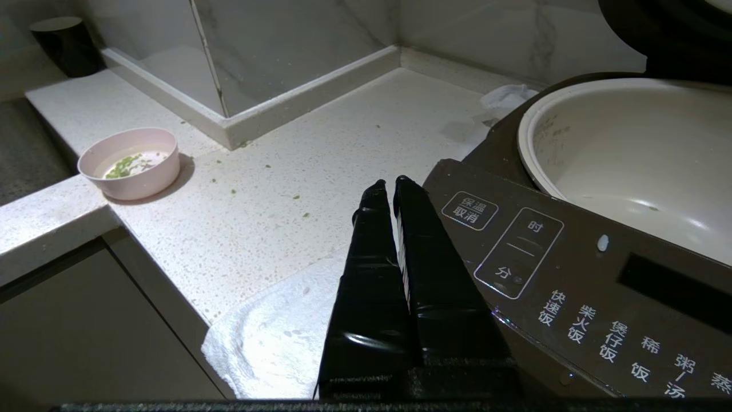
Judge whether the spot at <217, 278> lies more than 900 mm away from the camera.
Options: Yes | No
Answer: No
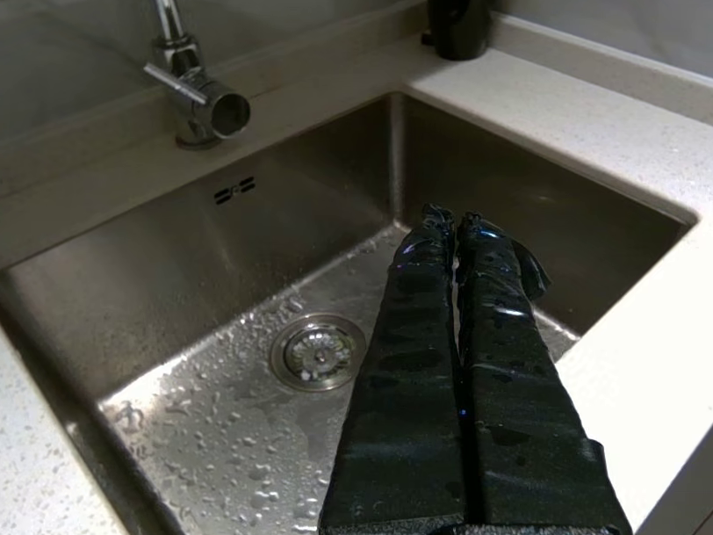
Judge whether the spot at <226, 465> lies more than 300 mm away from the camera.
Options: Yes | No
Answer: Yes
